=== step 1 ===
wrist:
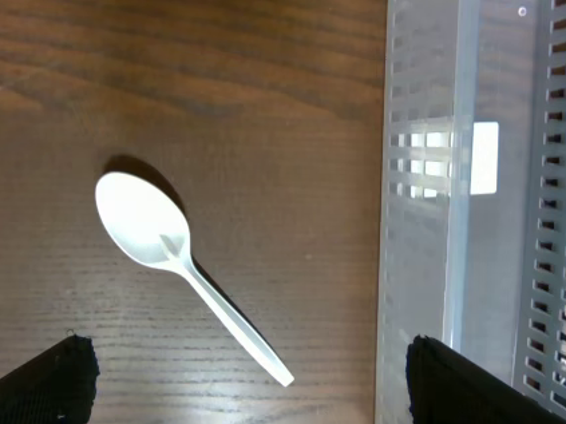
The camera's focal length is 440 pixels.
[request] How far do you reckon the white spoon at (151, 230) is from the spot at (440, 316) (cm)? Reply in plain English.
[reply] Around 15.4 cm.
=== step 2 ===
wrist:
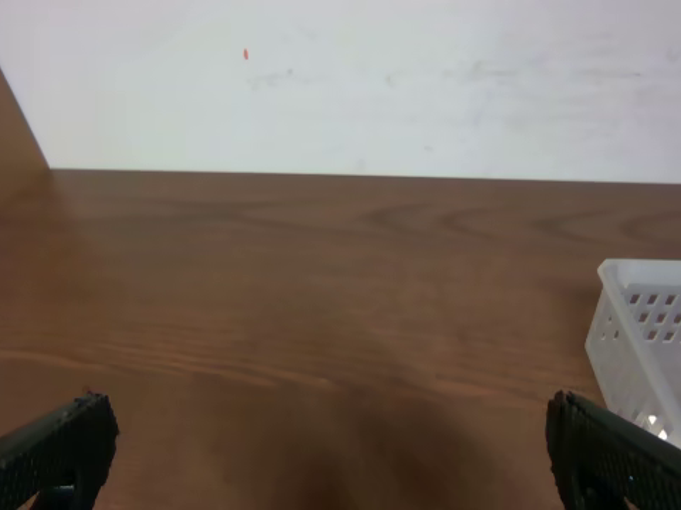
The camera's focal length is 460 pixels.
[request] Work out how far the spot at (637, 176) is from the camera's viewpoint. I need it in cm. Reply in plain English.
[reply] Close to 59.3 cm.
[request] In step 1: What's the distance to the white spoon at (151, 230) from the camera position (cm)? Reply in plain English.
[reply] I'd estimate 23.4 cm.
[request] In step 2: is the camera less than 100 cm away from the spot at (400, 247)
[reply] yep
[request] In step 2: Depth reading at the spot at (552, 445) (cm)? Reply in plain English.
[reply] About 9.4 cm.
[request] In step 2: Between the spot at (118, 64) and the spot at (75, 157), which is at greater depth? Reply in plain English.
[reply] The spot at (75, 157), by depth.
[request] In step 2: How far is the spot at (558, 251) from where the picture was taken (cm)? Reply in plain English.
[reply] Estimated at 50.7 cm.
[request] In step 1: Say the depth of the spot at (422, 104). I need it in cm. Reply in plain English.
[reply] 22.2 cm, roughly.
